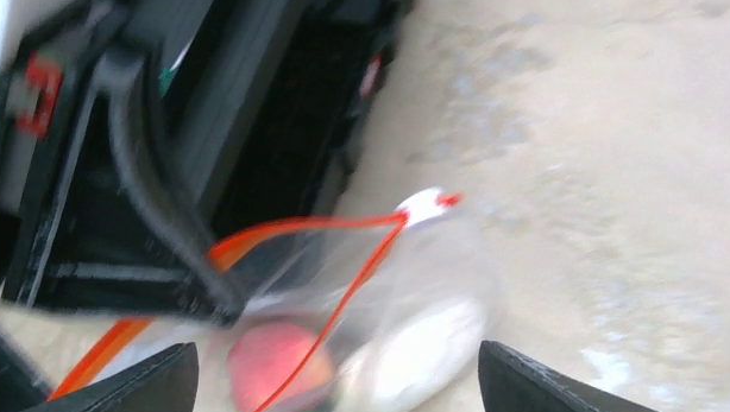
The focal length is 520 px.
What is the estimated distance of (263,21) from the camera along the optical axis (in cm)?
37.1

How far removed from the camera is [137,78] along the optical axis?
14.8 centimetres

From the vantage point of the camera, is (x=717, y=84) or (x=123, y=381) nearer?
(x=123, y=381)

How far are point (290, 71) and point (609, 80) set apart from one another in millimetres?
309

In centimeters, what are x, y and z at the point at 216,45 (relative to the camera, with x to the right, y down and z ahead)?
(-10.7, -11.6, 36.8)

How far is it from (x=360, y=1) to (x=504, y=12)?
0.151 m

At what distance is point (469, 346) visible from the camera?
410 mm

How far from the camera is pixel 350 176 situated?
19.66 inches

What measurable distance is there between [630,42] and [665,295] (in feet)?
0.800

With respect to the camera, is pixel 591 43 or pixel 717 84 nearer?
pixel 717 84

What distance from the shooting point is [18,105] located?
0.417 ft

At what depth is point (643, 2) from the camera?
512mm

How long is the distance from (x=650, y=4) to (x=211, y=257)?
1.657 ft

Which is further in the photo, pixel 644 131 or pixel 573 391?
pixel 644 131

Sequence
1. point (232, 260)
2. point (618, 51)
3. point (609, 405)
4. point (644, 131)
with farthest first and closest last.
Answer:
1. point (618, 51)
2. point (644, 131)
3. point (232, 260)
4. point (609, 405)

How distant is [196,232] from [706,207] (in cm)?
40.6

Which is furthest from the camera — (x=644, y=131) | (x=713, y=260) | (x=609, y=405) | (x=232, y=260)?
(x=644, y=131)

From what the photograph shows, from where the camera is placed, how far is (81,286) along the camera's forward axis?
185 millimetres

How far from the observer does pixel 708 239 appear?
16.23 inches

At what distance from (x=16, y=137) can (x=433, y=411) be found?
13.99 inches

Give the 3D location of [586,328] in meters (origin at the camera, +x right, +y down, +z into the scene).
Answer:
(0.171, 0.095, 0.404)

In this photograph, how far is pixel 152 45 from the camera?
166mm

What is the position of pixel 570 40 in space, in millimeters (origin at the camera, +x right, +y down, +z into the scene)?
(199, -161, 512)
